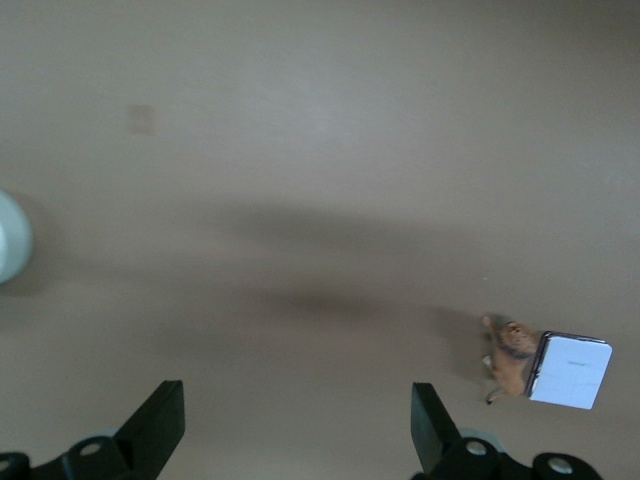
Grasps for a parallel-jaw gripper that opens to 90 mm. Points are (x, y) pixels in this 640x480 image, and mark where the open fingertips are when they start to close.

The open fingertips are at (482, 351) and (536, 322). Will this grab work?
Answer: Yes

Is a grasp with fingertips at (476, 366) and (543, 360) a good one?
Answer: Yes

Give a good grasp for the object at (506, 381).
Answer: [[480, 368], [539, 358]]

